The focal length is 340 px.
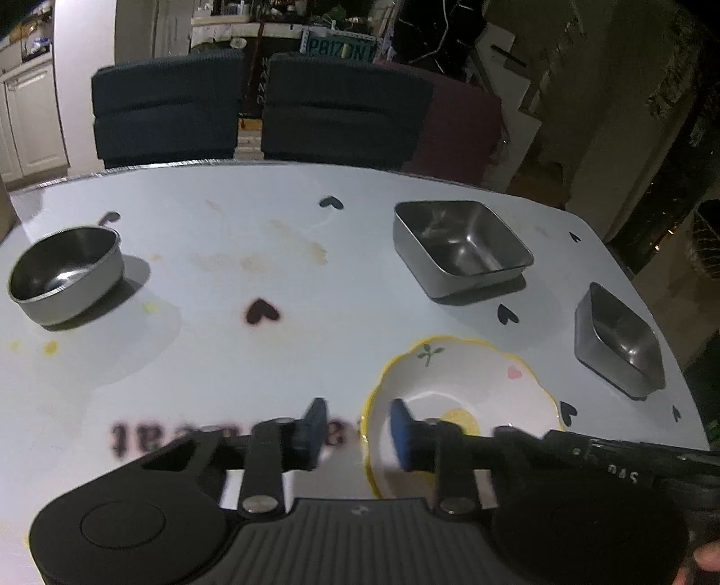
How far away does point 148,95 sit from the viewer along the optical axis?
19.60 inches

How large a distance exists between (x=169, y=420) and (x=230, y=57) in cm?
70.4

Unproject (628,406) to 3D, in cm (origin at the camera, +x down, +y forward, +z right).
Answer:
(9.0, 29.3, 31.4)

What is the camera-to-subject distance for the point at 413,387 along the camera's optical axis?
233 millimetres

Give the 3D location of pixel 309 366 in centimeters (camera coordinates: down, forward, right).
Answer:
(2.7, 24.2, -3.7)

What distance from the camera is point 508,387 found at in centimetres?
23.5

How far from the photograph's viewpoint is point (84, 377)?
7.43 inches

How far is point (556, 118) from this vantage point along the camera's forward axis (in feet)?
5.81

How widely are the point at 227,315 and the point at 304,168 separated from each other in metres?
0.26

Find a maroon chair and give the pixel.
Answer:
(459, 131)

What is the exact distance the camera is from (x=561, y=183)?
7.591 feet

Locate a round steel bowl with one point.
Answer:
(67,275)

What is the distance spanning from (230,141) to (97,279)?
614 millimetres

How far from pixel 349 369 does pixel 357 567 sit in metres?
0.20

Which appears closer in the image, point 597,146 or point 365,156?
point 365,156

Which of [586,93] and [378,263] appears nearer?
[378,263]

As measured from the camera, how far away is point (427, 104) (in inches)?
26.46

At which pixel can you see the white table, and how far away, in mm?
(270, 360), 238 mm

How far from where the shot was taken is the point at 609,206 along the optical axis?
6.362 feet

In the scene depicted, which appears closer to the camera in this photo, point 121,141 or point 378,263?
point 378,263
